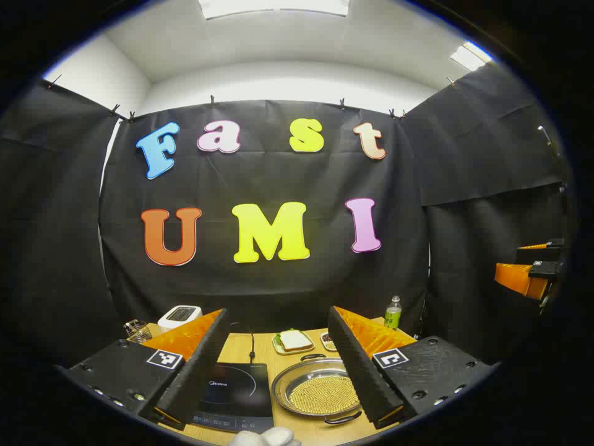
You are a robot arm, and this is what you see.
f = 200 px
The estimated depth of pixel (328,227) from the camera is 918 millimetres.
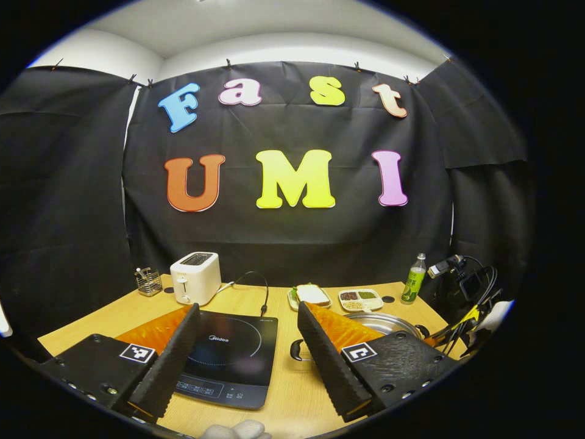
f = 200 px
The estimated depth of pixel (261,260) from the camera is 838 millimetres.
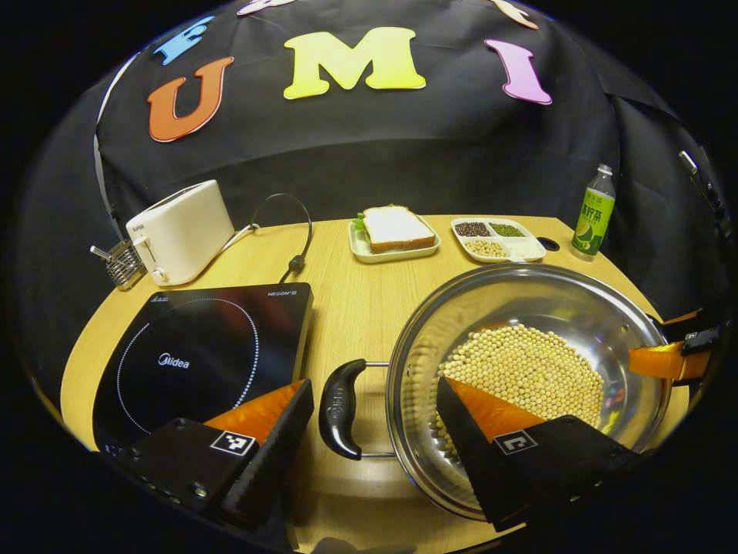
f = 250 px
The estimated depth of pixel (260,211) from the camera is 581 millimetres.
